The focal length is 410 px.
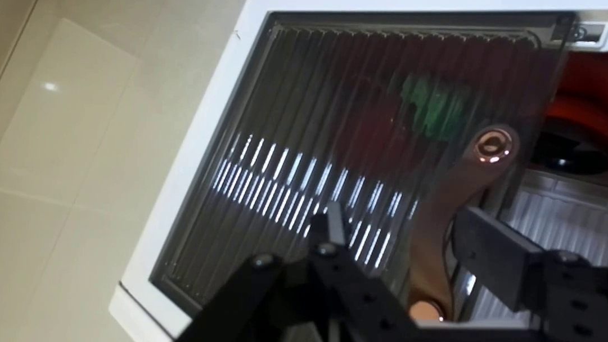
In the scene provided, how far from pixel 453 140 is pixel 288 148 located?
0.101 metres

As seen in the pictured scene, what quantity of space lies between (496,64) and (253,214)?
0.513 ft

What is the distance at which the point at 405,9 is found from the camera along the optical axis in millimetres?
217

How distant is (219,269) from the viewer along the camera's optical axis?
0.842 ft

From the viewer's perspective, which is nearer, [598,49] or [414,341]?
[414,341]

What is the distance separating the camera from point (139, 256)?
0.299m

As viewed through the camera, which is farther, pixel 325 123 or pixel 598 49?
pixel 325 123

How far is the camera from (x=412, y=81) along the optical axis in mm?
209

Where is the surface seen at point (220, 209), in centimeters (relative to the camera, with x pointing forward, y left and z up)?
(27.2, 5.4, -2.5)

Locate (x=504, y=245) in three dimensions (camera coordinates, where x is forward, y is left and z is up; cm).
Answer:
(12.7, -6.4, -2.4)

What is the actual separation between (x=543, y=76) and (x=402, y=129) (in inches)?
2.57

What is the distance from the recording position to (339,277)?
0.109m

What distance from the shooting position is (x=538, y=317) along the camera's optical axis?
3.54 inches

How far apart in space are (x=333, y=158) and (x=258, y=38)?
0.119m

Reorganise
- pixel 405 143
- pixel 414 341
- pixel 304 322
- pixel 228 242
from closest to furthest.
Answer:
pixel 414 341 → pixel 304 322 → pixel 405 143 → pixel 228 242

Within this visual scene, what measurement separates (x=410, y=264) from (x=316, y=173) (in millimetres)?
77

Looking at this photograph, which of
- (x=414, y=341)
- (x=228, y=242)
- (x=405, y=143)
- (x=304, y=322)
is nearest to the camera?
(x=414, y=341)

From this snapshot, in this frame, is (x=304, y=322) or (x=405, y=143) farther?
(x=405, y=143)

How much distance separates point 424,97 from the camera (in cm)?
20.3

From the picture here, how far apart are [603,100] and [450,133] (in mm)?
138

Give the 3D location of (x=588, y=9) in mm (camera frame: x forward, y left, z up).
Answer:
(160, -112, 64)

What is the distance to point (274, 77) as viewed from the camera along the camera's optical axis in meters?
0.277

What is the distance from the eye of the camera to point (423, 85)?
0.205 meters
